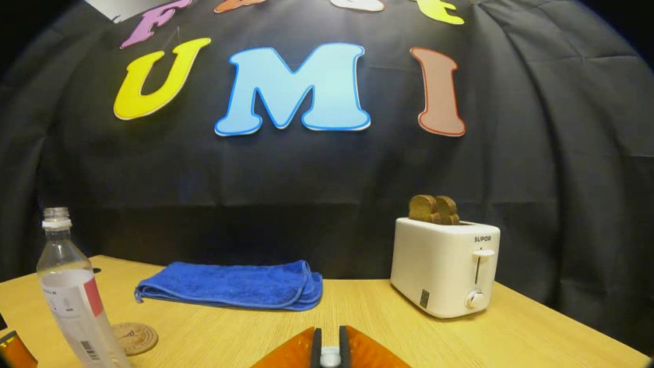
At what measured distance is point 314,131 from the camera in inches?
21.36

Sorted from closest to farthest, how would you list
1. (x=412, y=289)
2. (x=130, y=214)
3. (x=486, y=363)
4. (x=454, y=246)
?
(x=486, y=363), (x=454, y=246), (x=412, y=289), (x=130, y=214)

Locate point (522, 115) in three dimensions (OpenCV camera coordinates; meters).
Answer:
(0.604, -0.282, 0.581)

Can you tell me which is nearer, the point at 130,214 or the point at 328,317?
the point at 328,317

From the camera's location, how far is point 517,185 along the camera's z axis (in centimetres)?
54.9

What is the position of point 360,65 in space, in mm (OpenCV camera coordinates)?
(84, -350, 575)

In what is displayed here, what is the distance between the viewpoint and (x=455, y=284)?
300 millimetres

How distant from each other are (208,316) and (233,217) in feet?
0.850

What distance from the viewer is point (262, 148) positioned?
1.739 feet

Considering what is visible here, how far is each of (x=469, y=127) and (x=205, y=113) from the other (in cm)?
66.8

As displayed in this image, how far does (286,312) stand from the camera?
346 millimetres

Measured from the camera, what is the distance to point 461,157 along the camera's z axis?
57.2cm

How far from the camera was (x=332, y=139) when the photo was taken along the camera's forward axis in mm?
543

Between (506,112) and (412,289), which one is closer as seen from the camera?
(412,289)

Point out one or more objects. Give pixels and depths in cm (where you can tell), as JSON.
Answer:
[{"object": "small white lid knob", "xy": [330, 362], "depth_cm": 8.6}, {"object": "white toaster", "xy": [446, 265], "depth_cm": 31.3}, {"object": "table", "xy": [529, 357]}, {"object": "bottle", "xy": [80, 310]}, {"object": "folded blue towel", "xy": [233, 285], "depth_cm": 38.9}]

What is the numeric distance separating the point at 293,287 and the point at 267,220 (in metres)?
0.188

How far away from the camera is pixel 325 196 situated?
0.531 m

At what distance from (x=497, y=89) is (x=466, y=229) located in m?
0.613
